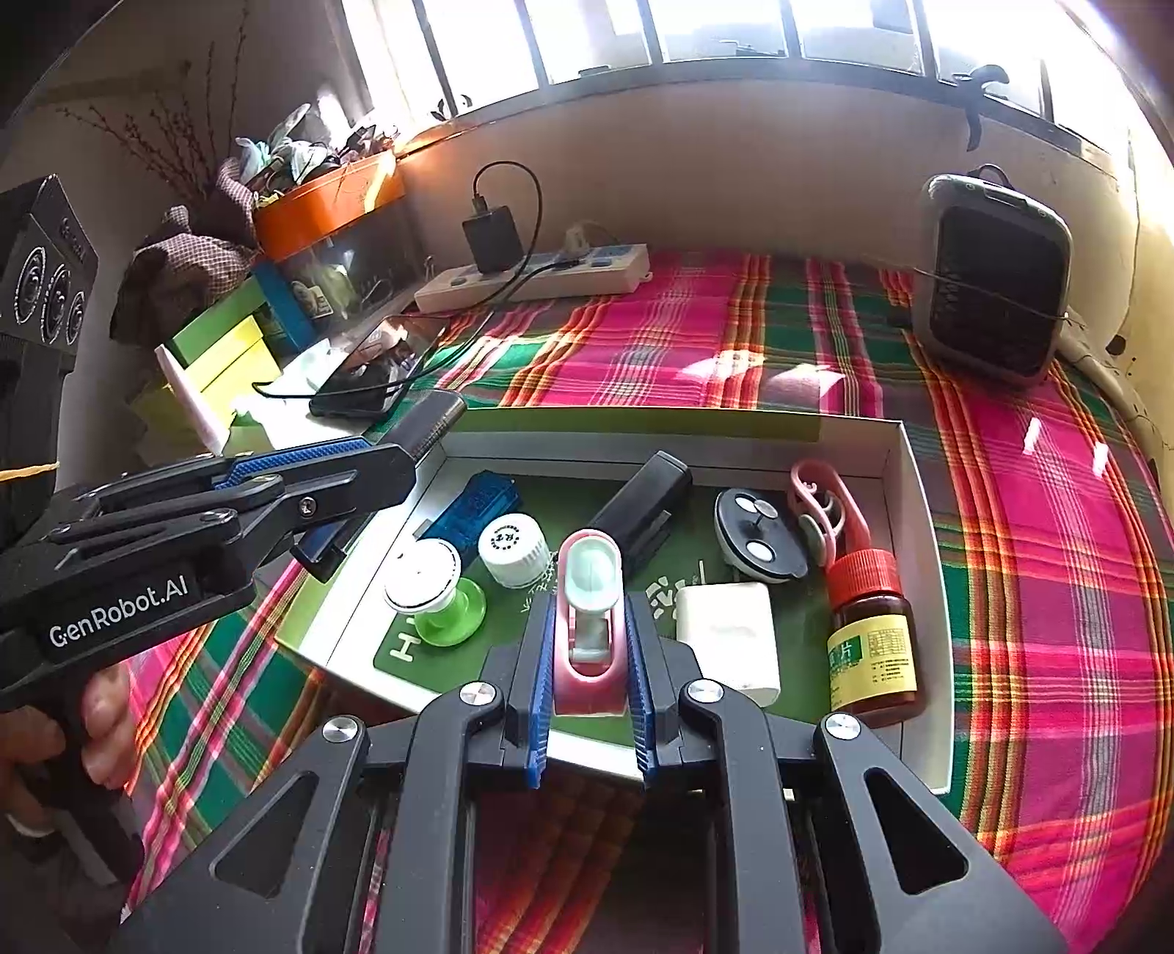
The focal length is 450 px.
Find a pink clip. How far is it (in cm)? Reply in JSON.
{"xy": [588, 687], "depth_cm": 10.0}
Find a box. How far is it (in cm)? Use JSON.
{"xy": [340, 624], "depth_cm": 18.5}
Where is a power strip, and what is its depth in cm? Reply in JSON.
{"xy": [613, 269], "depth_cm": 36.5}
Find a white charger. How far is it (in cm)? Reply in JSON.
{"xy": [727, 624], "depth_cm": 13.6}
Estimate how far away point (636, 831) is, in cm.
11.4
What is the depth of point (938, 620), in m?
0.104
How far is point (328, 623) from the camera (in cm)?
17.8
